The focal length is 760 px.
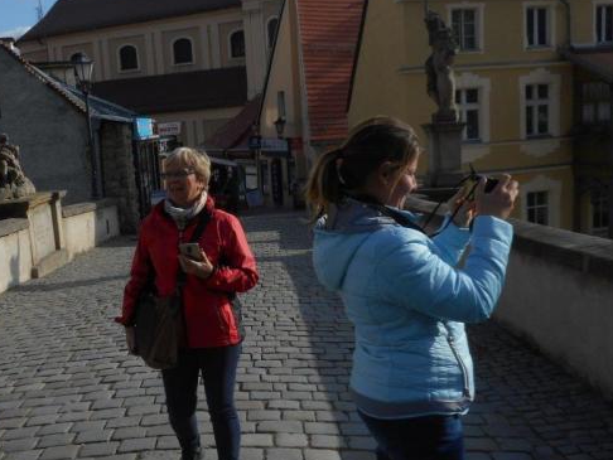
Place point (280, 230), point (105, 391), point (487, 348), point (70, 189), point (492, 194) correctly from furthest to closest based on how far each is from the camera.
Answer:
point (70, 189)
point (280, 230)
point (487, 348)
point (105, 391)
point (492, 194)

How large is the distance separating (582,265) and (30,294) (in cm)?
780

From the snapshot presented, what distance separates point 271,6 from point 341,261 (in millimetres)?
48270

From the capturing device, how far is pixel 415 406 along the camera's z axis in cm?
224

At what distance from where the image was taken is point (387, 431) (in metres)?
2.28

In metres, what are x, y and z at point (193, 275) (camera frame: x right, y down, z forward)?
(-0.52, 0.21, 3.45)

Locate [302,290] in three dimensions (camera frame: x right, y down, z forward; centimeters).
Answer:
(-6, 77, 966)

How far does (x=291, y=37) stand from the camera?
31312 millimetres

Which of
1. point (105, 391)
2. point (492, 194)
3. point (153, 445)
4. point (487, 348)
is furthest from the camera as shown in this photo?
point (487, 348)

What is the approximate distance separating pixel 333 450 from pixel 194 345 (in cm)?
122

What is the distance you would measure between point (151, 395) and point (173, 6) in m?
57.8

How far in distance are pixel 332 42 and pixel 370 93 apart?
3.94 m

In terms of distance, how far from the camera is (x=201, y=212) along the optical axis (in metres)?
3.57

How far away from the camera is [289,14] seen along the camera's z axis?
104 feet

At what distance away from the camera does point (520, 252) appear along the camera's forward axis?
6.91 metres

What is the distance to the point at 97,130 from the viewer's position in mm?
23846

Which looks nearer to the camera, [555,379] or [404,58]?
[555,379]

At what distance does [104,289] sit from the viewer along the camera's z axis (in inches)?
420

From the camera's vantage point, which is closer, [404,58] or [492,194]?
[492,194]

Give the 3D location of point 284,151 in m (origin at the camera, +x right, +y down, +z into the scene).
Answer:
(-0.89, -3.11, 30.32)

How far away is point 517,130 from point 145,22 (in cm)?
4031

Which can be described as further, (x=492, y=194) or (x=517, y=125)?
(x=517, y=125)

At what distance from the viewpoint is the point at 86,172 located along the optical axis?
78.4 ft
